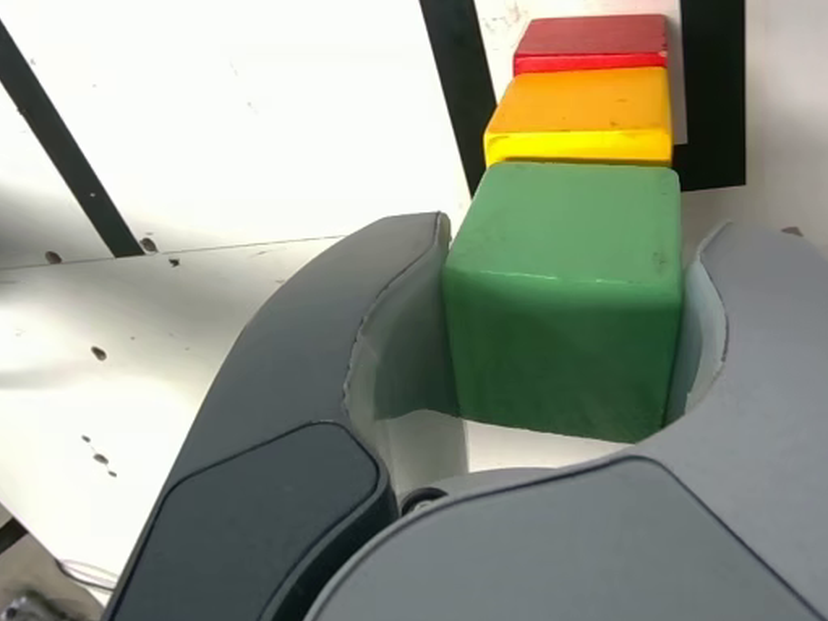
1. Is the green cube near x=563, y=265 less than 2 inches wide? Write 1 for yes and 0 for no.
1
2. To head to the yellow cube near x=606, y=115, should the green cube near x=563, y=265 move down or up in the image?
up
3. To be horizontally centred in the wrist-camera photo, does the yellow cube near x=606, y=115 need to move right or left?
left
